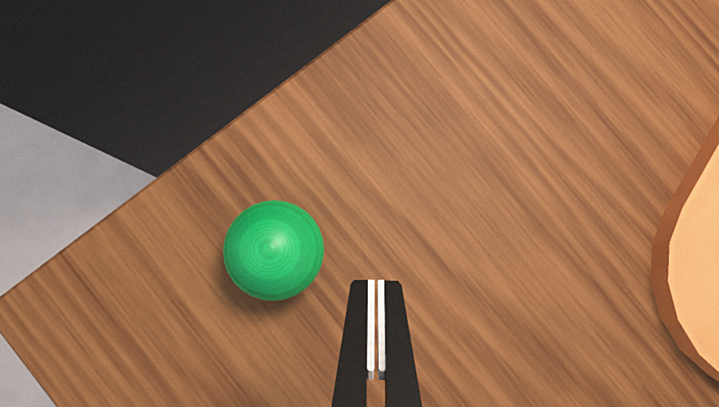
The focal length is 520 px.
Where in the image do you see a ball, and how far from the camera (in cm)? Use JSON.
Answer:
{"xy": [273, 250], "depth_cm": 20.2}

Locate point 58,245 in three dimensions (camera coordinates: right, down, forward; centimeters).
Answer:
(-66.9, 9.3, 115.7)

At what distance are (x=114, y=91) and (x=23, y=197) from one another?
29.26 inches

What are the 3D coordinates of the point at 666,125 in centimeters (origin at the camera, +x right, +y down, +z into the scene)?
(15.6, -3.9, 26.3)

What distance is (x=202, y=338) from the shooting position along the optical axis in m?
0.239

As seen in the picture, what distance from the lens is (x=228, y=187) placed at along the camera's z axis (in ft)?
0.809

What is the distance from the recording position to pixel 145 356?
0.775 feet

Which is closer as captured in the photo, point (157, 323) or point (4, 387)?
point (157, 323)

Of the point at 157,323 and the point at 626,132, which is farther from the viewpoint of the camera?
the point at 626,132

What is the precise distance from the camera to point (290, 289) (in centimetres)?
21.1

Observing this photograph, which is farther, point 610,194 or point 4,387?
point 4,387

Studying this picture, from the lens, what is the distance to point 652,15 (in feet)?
0.882

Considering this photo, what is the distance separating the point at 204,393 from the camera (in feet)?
0.775

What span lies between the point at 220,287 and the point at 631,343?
0.198 meters

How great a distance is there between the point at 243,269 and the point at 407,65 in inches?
5.07

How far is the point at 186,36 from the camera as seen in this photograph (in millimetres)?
605

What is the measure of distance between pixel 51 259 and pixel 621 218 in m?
0.273

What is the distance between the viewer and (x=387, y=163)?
25.2cm
